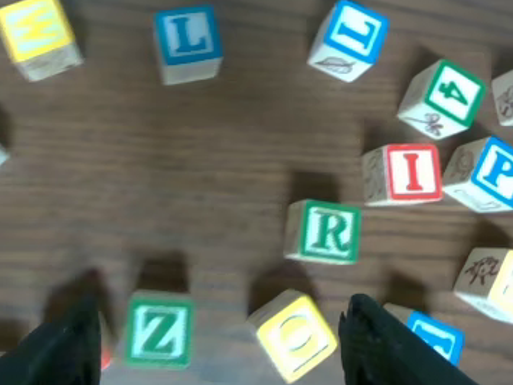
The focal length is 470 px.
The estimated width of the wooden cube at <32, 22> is 3.2 cm.
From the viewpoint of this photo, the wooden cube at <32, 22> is 23.4 cm away.
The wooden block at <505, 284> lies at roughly 23.9 cm from the camera.
